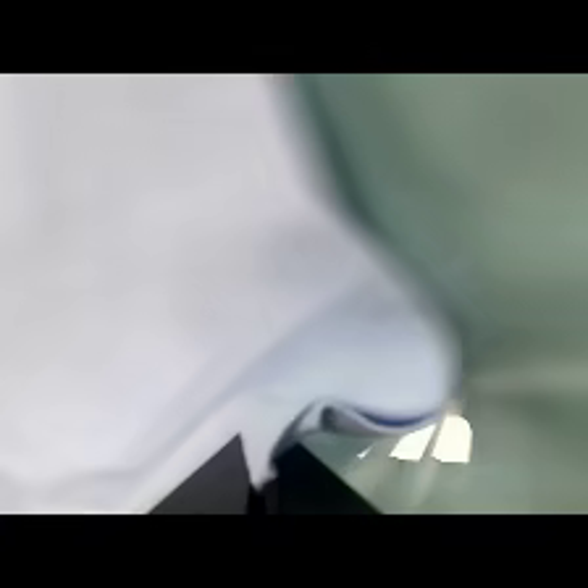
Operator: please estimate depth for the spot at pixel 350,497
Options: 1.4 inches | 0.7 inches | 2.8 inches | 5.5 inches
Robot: 5.5 inches
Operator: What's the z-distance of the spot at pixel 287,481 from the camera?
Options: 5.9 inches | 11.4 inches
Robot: 5.9 inches
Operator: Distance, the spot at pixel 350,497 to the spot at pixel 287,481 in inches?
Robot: 0.7 inches
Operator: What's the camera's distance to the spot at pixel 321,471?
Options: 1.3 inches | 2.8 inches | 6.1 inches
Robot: 6.1 inches
